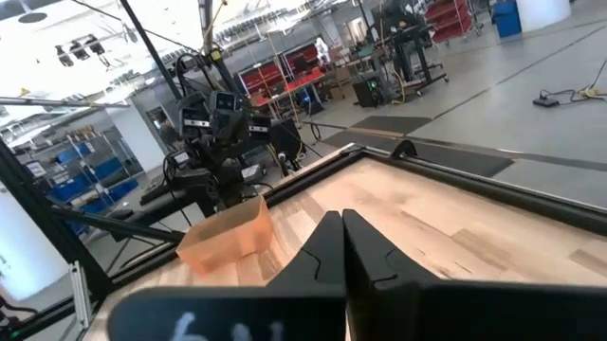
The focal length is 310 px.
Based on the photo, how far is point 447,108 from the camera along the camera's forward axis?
4.082 meters

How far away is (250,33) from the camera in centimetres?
492.5

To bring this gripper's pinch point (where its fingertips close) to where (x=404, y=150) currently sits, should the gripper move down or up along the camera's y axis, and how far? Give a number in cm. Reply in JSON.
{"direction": "up", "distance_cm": 7.5}

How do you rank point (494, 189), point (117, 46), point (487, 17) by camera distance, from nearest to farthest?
point (494, 189) → point (117, 46) → point (487, 17)

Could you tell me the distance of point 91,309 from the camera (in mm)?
665

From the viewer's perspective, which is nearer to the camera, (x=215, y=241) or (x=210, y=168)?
(x=215, y=241)

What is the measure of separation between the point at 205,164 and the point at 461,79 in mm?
5433

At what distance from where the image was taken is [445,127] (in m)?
3.549

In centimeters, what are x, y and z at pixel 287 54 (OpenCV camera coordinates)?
(-29.6, -201.6, 515.0)

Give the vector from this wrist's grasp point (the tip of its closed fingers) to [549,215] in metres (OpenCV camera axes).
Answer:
(0.290, 0.032, 0.265)

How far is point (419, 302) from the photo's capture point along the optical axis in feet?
0.139

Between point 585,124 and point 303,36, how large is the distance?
403.7 centimetres

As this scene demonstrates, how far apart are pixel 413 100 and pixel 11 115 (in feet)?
19.962

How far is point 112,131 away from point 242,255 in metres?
5.253

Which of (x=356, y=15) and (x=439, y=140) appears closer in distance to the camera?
(x=439, y=140)

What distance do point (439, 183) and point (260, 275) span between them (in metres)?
0.360

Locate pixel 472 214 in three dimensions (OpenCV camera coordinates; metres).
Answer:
(0.242, 0.058, 0.442)

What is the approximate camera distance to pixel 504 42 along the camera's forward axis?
18.905ft

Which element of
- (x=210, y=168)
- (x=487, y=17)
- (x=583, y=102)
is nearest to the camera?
(x=210, y=168)

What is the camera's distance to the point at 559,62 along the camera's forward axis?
3.868 metres

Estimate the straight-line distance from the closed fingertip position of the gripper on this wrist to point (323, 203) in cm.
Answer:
58.5

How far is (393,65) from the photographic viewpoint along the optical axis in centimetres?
534.6

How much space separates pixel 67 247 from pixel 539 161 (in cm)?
269.9

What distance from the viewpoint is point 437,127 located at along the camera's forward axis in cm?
364.7

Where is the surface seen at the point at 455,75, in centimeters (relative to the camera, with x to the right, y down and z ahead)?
(262.8, -173.4, 534.0)

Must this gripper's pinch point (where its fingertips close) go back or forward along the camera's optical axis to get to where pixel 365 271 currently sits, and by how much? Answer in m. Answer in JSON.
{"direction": "back", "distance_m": 0.043}

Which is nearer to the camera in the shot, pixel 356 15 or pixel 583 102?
pixel 583 102
